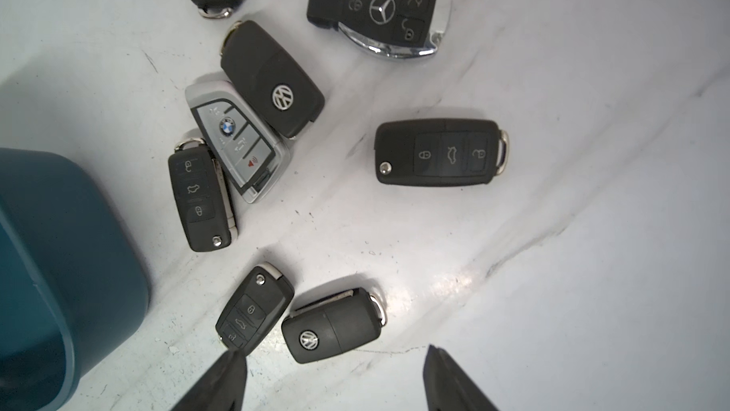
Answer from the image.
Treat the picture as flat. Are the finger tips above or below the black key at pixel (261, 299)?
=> Below
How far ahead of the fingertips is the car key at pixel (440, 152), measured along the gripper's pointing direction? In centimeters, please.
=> About 7.7 centimeters
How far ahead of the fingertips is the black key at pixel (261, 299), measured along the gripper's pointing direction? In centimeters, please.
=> About 6.9 centimeters
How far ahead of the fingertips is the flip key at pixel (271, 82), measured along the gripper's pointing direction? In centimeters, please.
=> About 10.1 centimeters
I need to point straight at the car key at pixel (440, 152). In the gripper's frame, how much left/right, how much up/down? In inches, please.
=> Right 2.1 inches and up 2.0 inches
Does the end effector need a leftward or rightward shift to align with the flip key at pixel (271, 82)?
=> Left
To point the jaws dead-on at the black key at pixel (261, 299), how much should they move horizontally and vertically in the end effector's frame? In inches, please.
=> Left 2.0 inches and down 1.5 inches
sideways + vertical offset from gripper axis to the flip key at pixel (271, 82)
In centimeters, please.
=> Left 3.8 centimeters and up 8.0 centimeters
